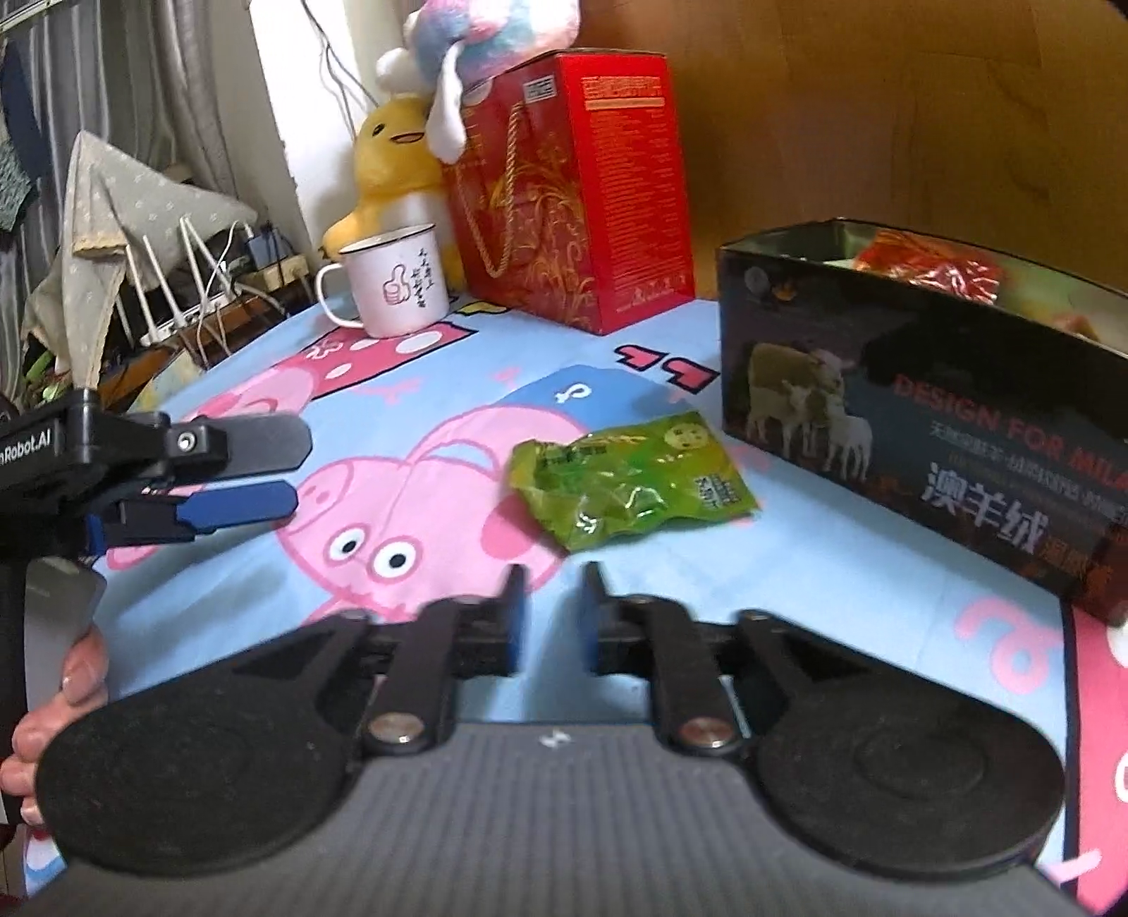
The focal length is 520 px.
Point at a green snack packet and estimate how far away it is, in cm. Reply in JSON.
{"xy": [597, 488], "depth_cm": 18.4}
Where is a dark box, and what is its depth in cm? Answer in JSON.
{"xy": [981, 422], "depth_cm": 11.7}
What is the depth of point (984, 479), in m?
0.121
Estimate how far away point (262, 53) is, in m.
0.484
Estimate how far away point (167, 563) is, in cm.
21.4
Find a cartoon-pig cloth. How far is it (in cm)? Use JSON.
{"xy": [405, 517], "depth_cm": 21.1}
